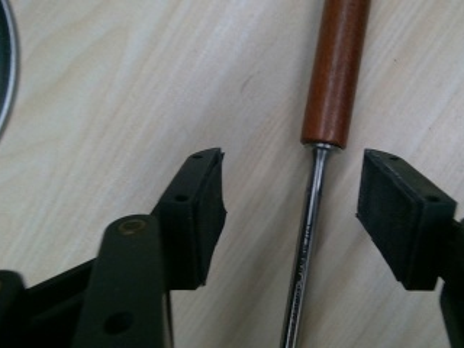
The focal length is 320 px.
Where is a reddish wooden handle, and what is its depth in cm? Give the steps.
Position in the image: (325, 129)
Edge pixels: (314, 67), (357, 75)
Apparent span = √((357 − 314)² + (75 − 67)²) = 44 px
Physical span ≈ 1.6 cm
Depth = focal length × physical span ÷ apparent span = 320 × 1.6 ÷ 44 = 11.6 cm
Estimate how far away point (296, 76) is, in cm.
13.2
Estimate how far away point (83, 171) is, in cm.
13.4
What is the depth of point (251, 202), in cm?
13.1
